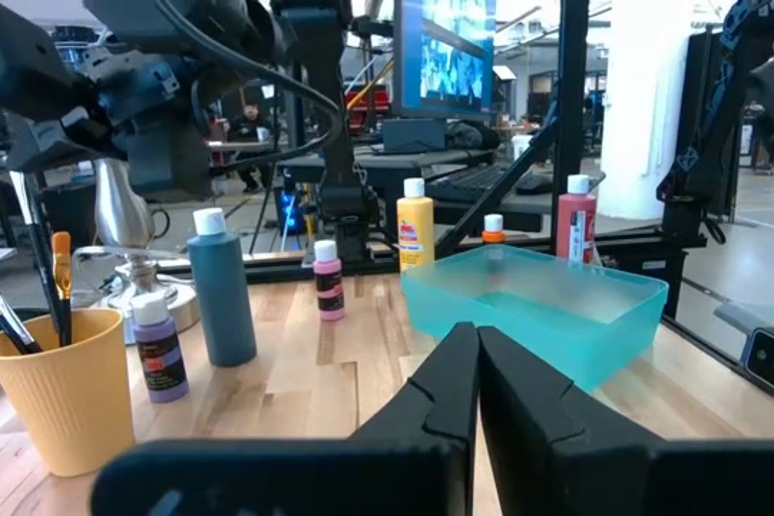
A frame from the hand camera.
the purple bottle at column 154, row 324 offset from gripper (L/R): left by 0.27 metres
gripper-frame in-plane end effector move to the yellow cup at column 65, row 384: left by 0.27 metres and down by 0.14 metres
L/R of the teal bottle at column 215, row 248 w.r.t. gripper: left
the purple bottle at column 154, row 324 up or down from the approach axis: down
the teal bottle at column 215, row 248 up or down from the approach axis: down
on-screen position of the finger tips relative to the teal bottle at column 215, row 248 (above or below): below
